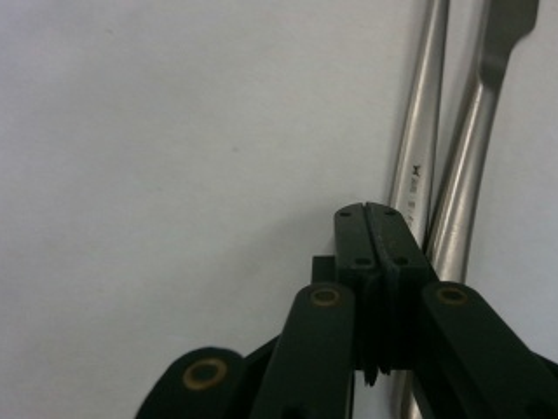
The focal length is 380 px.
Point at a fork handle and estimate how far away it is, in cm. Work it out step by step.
Position in the image: (419, 112)
Edge pixels: (404, 119), (437, 123)
Apparent size = sqrt((437 - 404)^2 + (123 - 119)^2) = 33 px
Actual size ≈ 1.1 cm
Distance from the camera = focal length * actual size / apparent size = 380 * 1.1 / 33 = 12.7 cm
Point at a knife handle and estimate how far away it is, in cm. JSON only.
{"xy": [471, 157], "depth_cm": 12.3}
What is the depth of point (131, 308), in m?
0.099
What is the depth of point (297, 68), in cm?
11.6
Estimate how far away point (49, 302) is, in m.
0.095
